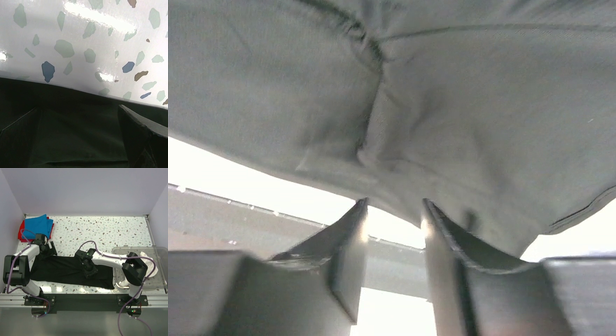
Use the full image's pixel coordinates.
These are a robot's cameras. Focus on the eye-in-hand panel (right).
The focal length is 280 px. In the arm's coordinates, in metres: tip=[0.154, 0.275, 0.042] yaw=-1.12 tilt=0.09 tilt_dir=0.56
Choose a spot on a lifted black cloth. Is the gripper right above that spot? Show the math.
Lifted black cloth: pixel (448, 90)
Where the gripper would land: (395, 159)
Offset right in the picture ≈ 0.027 m
Offset up in the picture ≈ 0.049 m
Picture right, in the arm's axes = (cos(yaw), sin(yaw)) = (cos(-1.12), sin(-1.12)) = (0.436, -0.900)
Picture up, in the arm's axes = (-sin(yaw), cos(yaw)) = (0.900, 0.436)
Move = offset right × picture right + offset up × picture up = 0.027 × (0.436, -0.900) + 0.049 × (0.900, 0.436) = (0.056, -0.003) m
Goal = tip + move = (0.154, 0.275) + (0.056, -0.003) = (0.210, 0.272) m
Distance to move = √(0.056² + (-0.003)²) = 0.056 m
Lined up (within 0.02 m)? 0.056 ≥ 0.02, so no
